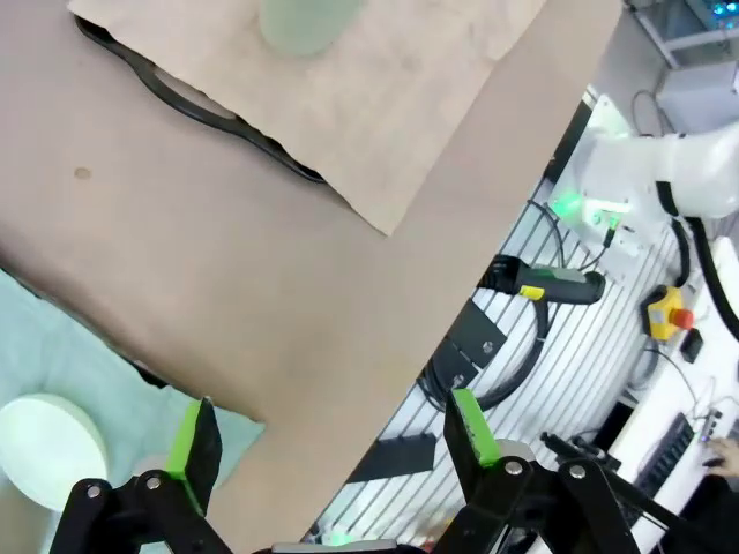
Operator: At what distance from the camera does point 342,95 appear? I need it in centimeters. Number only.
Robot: 32.7
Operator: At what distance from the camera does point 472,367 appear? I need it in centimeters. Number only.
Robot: 57.0
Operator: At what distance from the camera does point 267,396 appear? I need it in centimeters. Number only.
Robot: 36.2
